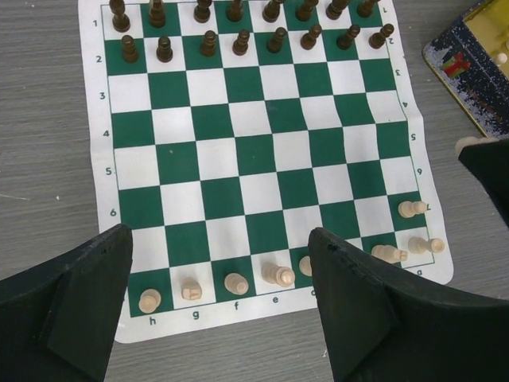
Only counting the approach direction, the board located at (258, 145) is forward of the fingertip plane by 166 mm.
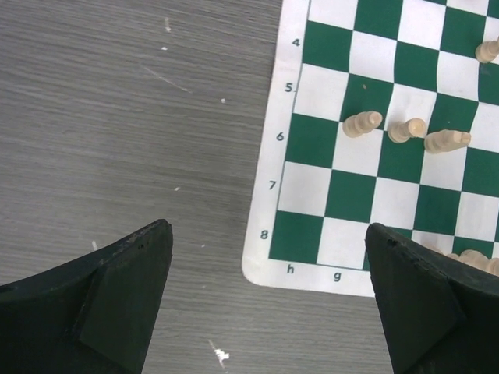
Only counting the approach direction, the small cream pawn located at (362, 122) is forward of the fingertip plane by 100 mm.
